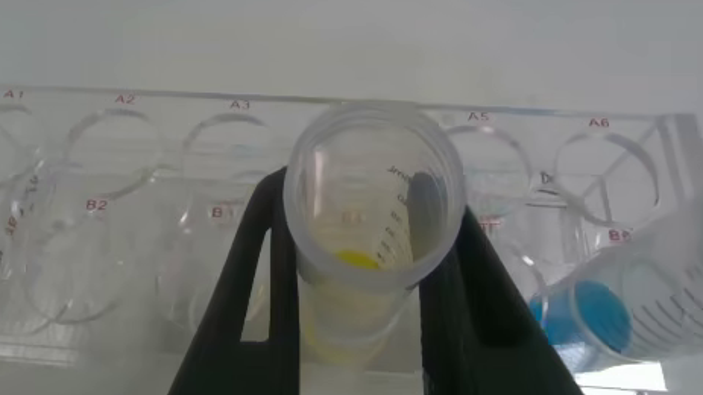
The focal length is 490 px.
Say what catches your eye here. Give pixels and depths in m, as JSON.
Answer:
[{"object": "rack", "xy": [58, 205], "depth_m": 0.204}]

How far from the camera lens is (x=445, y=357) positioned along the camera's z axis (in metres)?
0.086

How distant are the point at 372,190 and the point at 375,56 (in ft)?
0.496

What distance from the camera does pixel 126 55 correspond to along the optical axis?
0.804 feet

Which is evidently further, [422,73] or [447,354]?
[422,73]

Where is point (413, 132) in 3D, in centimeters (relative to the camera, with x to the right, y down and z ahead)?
(1.3, -1.3, 10.2)

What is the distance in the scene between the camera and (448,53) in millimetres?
256

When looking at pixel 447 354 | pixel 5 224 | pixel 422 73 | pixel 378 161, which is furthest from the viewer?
pixel 422 73

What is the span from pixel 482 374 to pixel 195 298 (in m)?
0.141

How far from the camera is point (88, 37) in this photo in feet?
0.815

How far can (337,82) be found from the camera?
245 millimetres

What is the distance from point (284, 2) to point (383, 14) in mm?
53

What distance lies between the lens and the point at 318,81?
0.244 m

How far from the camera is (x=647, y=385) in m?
0.191

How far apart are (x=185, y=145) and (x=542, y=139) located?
0.165 meters

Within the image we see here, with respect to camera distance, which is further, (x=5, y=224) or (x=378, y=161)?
(x=5, y=224)

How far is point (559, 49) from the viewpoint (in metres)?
0.260

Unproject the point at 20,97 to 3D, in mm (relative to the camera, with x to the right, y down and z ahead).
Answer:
(-162, -49, 230)
